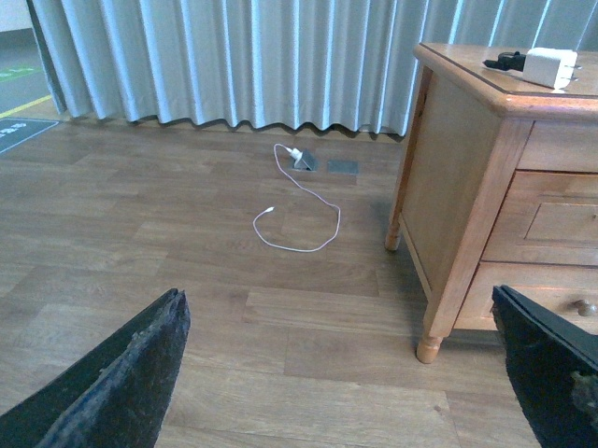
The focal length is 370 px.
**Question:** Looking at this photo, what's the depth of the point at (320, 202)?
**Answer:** Approximately 125 cm.

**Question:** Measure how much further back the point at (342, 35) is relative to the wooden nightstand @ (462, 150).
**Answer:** Approximately 101 cm.

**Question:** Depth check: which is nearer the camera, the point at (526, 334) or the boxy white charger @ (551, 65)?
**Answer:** The point at (526, 334).

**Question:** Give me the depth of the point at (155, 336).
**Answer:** Approximately 8 cm.

